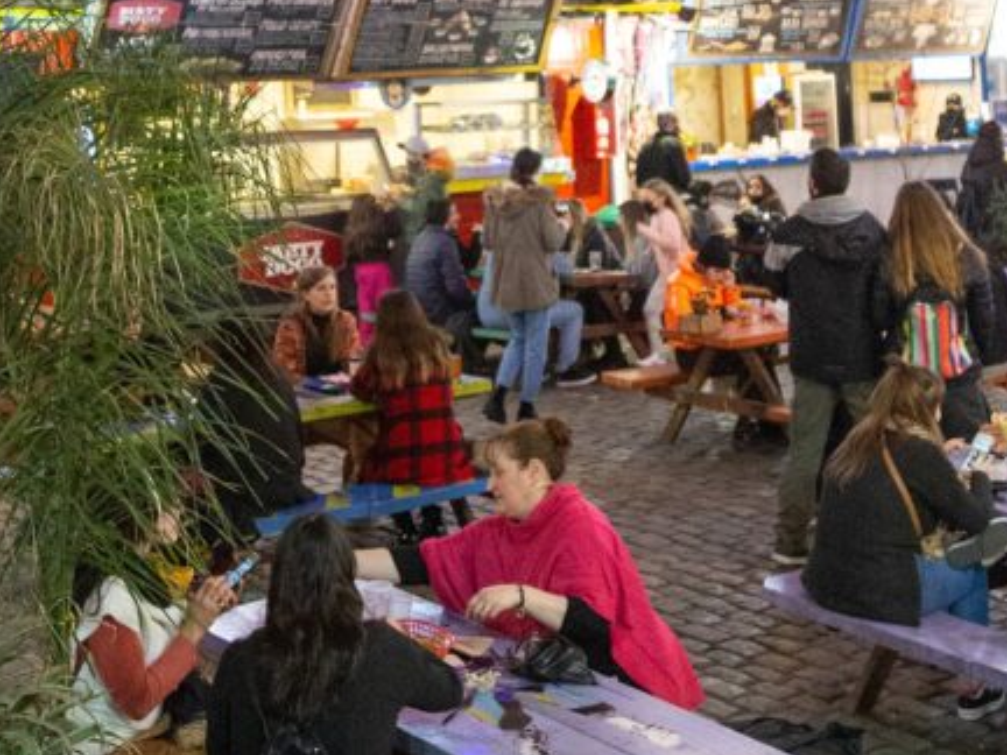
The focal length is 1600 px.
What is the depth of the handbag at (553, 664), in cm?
417.2
